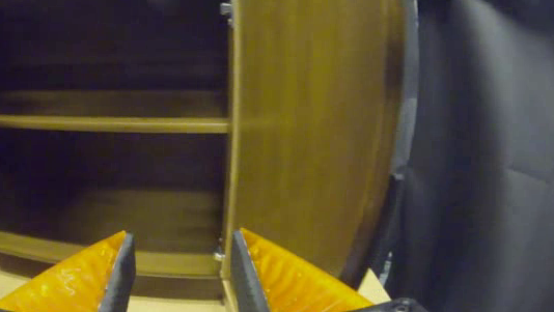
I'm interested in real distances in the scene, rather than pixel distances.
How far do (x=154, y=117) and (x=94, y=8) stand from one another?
36.3cm

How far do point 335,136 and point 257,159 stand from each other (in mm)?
155

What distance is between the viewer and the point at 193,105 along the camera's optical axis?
46.6cm

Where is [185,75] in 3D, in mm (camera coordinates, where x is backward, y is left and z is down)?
(-615, 177, -179)

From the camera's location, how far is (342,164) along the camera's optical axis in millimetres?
158

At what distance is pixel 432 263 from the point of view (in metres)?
0.83

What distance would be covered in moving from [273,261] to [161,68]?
1.885 ft

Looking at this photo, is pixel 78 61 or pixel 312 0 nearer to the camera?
pixel 312 0

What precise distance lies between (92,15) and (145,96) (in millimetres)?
248

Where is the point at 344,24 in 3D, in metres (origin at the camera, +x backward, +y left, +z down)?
(-0.137, -0.034, -0.064)

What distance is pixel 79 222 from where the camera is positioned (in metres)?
0.56

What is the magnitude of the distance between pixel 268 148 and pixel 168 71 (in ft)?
1.40

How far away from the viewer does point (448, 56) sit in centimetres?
72.9

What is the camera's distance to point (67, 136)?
0.67 metres

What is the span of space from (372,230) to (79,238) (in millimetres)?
561

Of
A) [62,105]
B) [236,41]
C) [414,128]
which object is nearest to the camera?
[236,41]

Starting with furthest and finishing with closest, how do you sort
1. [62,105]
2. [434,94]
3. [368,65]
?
[434,94] → [62,105] → [368,65]

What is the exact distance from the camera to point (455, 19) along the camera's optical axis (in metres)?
0.65

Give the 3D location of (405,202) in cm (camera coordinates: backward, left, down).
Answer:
(-105.4, -43.5, 18.5)

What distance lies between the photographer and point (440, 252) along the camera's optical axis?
2.612 ft

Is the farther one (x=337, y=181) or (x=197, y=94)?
(x=197, y=94)

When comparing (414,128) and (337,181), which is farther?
(414,128)

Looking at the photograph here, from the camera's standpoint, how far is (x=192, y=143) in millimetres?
743
